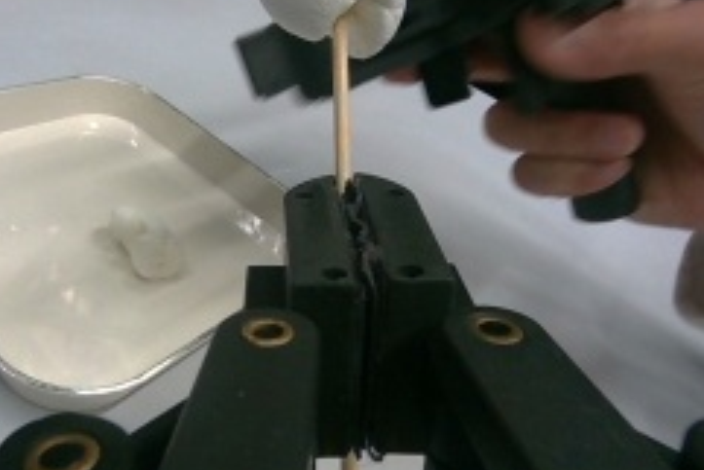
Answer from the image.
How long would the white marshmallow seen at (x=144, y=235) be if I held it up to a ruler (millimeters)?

31 mm

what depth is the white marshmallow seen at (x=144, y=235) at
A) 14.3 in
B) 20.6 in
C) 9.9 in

C) 9.9 in

